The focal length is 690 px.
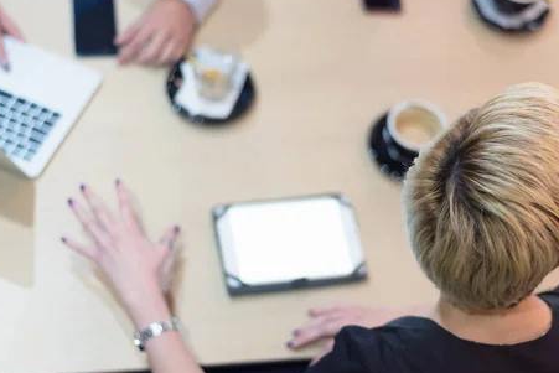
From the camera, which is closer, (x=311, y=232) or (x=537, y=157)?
(x=537, y=157)

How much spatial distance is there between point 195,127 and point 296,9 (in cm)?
28

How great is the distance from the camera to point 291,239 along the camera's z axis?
0.96m

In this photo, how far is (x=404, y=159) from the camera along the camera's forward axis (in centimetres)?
101

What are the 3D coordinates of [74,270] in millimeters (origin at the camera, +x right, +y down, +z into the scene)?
(-269, 111, 918)

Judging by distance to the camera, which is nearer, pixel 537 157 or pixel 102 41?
pixel 537 157

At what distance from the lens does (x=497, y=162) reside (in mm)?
643

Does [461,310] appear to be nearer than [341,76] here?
Yes

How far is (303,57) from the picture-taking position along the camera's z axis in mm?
1110

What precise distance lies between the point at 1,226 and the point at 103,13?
0.38 meters

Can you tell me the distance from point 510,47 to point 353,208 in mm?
424

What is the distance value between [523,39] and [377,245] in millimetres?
481

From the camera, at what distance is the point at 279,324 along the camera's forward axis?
92 centimetres

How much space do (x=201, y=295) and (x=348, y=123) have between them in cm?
35

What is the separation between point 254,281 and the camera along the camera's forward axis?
3.04 ft

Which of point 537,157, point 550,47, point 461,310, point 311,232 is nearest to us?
point 537,157

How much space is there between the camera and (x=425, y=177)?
702 mm

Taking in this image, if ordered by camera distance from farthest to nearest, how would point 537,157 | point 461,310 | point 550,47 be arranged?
point 550,47, point 461,310, point 537,157

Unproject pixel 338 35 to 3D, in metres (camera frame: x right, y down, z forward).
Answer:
(0.10, -0.25, 1.14)

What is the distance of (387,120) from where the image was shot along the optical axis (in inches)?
40.1

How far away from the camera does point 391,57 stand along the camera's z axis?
3.70 ft

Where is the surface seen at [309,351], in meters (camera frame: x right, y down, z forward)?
(0.04, 0.22, 0.91)

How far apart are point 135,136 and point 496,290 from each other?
1.84 ft
